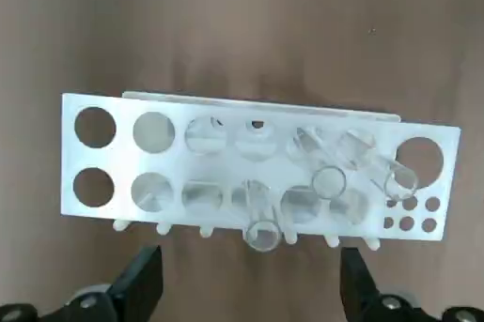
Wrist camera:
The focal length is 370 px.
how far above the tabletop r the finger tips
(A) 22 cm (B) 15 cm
B
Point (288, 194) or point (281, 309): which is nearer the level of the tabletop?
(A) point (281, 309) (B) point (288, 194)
A
